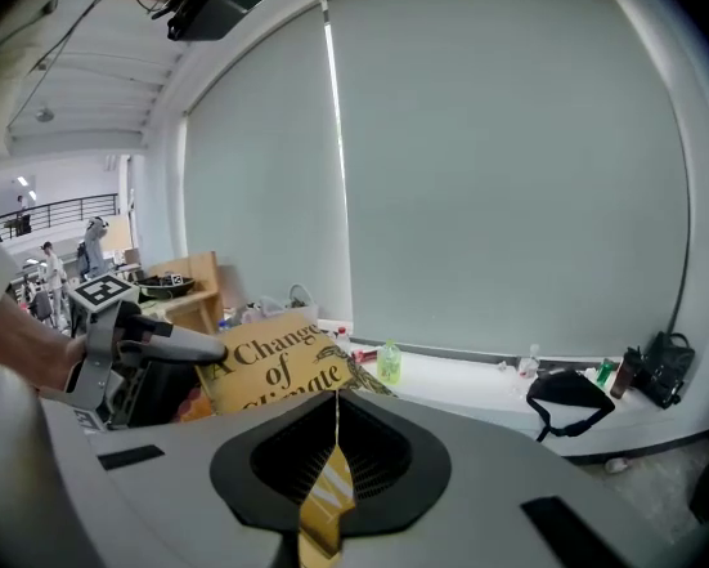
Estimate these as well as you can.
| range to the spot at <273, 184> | 37.6 inches |
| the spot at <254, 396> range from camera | 5.9 inches |
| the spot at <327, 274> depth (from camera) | 37.5 inches |
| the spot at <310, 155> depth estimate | 32.7 inches |
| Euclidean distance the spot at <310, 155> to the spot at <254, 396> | 39.3 inches |
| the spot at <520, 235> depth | 22.4 inches |
